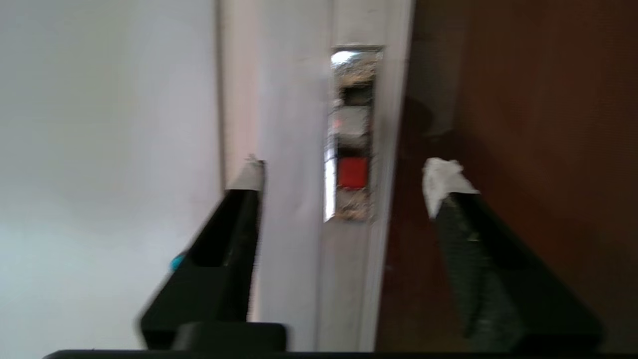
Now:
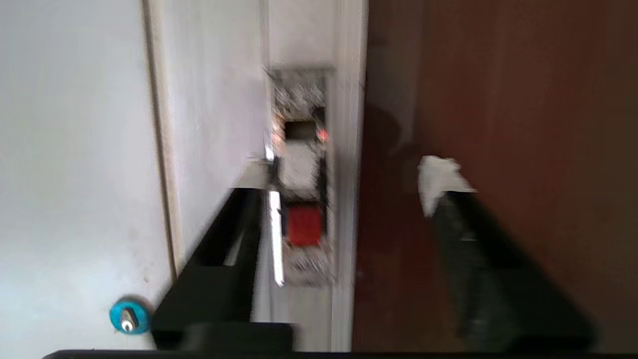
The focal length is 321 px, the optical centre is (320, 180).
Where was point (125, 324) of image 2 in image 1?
hidden
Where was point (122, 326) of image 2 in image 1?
hidden
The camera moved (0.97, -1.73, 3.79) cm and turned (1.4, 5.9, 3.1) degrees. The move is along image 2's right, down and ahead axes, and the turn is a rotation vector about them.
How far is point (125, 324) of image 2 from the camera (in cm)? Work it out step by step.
Same point in image 1: hidden, so can't triangulate
Estimated depth ~ 38.9 cm
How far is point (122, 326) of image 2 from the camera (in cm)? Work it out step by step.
Same point in image 1: hidden, so can't triangulate
Estimated depth ~ 39.2 cm
